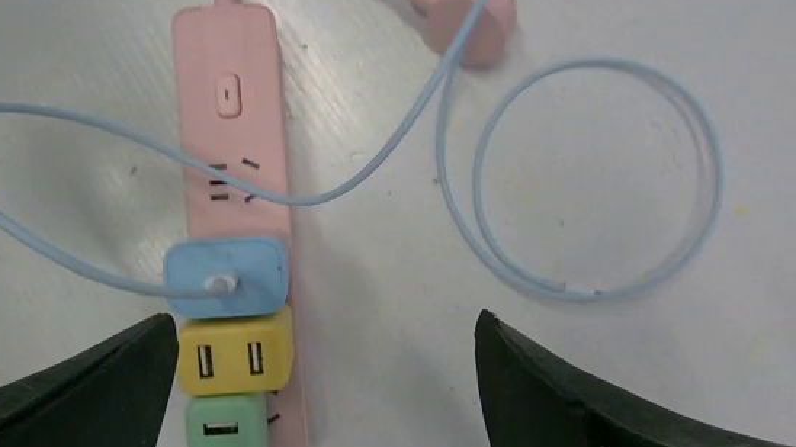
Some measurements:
State which side of the image the pink power strip should be moved toward to align with the gripper. -> right
Where the pink power strip located at [225, 45] currently is, that's where the yellow adapter located at [236, 354] should go; what's the move in the camera's left/right, up/down and forward/back directions? [cm] Positive means right and up and forward. -> -1.1, 12.3, 3.6
